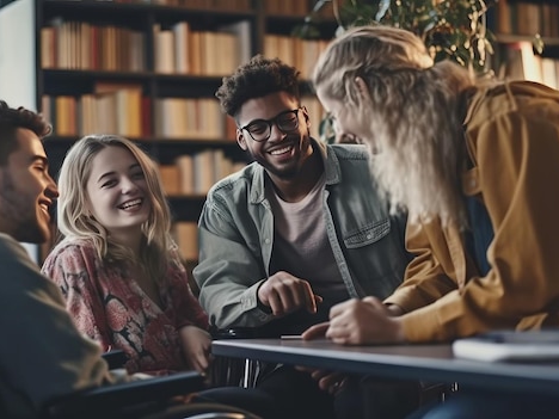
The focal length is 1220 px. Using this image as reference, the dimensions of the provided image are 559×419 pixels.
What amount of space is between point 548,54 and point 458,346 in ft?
19.7

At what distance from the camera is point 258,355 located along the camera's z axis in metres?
2.33

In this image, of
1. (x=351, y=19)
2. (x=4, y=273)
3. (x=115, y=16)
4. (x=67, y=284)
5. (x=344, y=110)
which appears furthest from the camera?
(x=115, y=16)

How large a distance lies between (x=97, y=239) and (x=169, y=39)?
3586mm

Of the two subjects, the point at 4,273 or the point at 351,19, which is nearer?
the point at 4,273

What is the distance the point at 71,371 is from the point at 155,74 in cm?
459

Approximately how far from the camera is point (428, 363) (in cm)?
178

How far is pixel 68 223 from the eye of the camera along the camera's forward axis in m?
3.21

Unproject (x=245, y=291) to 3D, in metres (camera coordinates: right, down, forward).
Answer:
(-0.09, 0.21, 3.14)

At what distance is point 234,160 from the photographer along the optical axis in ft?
22.5

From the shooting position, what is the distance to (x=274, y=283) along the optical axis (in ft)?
9.89

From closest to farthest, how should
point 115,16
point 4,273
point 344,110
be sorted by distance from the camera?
1. point 4,273
2. point 344,110
3. point 115,16

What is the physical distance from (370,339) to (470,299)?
0.20 m

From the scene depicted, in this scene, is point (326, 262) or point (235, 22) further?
point (235, 22)

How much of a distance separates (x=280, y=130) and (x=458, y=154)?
1090 mm

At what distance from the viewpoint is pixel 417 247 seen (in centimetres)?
283

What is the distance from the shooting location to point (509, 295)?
2159 millimetres

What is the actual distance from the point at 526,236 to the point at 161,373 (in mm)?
1162

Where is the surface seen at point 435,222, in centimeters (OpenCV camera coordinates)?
(33, 3, 258)

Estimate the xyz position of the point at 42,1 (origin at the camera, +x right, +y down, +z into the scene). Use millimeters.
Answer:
(-1193, -1045, 6141)

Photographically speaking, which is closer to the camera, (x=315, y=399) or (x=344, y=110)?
(x=344, y=110)

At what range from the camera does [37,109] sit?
238 inches

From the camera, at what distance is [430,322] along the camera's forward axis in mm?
2255
